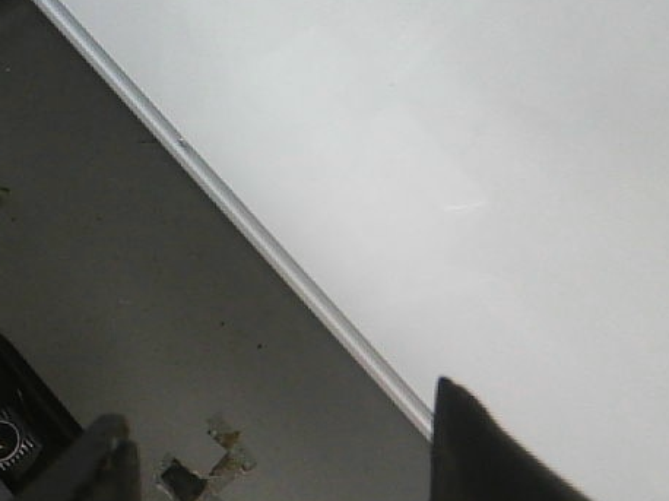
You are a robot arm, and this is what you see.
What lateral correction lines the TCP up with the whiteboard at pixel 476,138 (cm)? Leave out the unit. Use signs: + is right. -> +9.2
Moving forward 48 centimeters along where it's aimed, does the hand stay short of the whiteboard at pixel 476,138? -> no
